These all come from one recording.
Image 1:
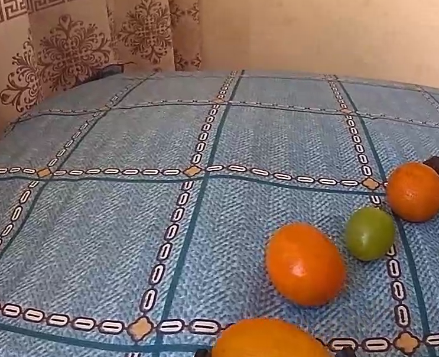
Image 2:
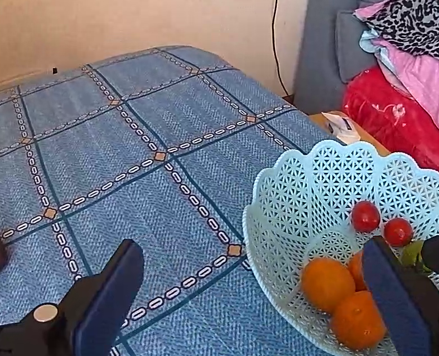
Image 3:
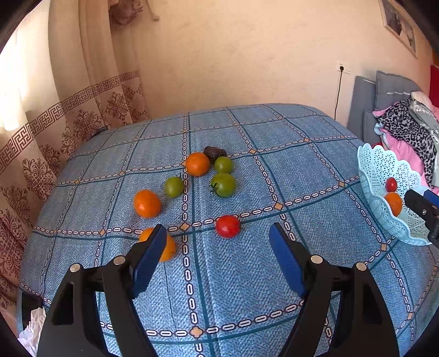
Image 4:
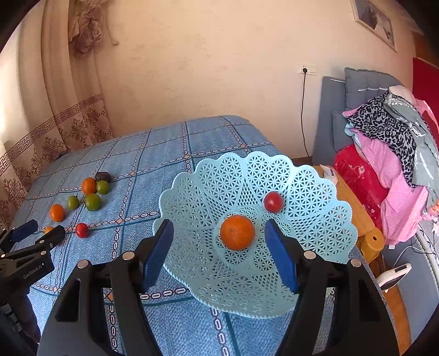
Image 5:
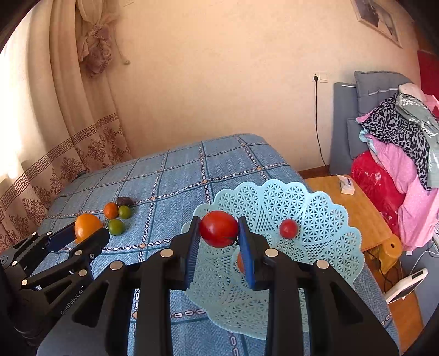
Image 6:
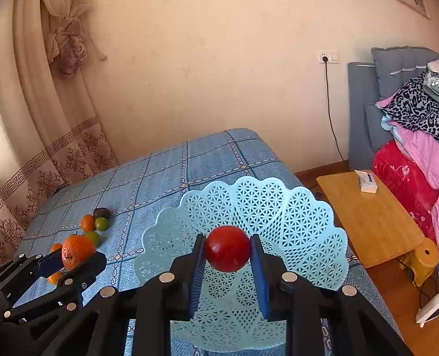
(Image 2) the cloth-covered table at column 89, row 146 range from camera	36 centimetres
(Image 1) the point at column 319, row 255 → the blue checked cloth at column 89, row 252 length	13 centimetres
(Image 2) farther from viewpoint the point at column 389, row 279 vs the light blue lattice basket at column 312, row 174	the light blue lattice basket at column 312, row 174
